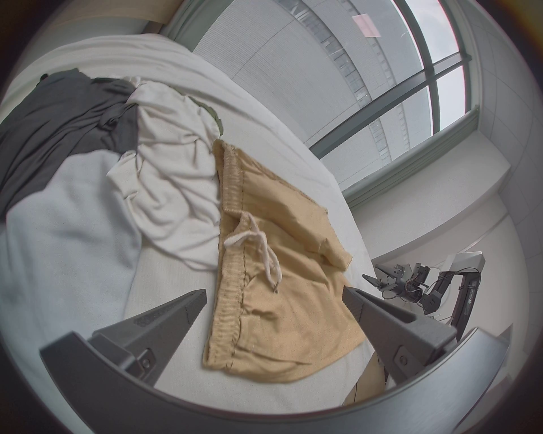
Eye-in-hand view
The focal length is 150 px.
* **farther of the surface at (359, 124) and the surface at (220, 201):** surface at (359, 124)
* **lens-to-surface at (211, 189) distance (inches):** 7.3
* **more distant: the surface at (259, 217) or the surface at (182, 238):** surface at (259, 217)
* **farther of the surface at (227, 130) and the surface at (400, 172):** surface at (400, 172)
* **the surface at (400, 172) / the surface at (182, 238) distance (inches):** 82.6
